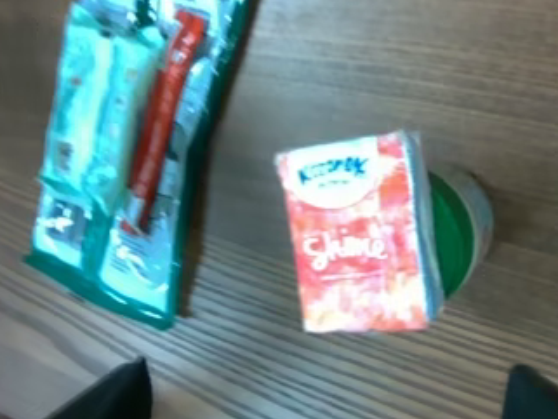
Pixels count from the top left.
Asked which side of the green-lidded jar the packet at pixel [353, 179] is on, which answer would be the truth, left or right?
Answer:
Left.
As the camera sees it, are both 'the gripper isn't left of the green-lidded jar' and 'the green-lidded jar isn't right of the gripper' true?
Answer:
No.
